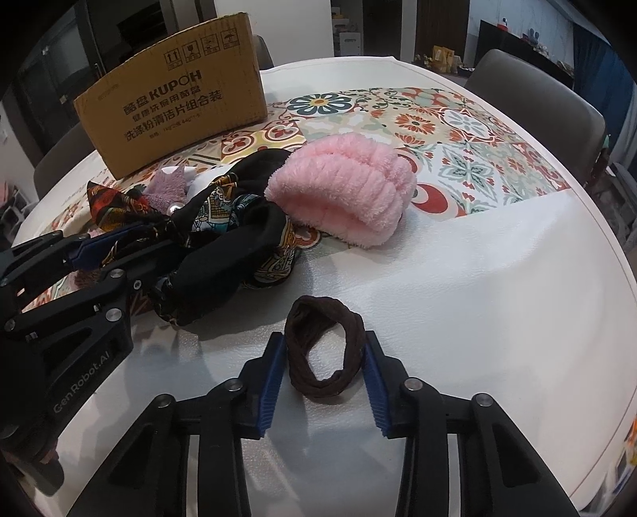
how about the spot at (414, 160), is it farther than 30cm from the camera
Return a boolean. False
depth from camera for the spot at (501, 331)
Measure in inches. 4.9in
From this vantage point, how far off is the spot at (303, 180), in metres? 0.128m
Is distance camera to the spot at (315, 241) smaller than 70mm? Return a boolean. False
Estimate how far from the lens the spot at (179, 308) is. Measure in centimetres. 11.4cm
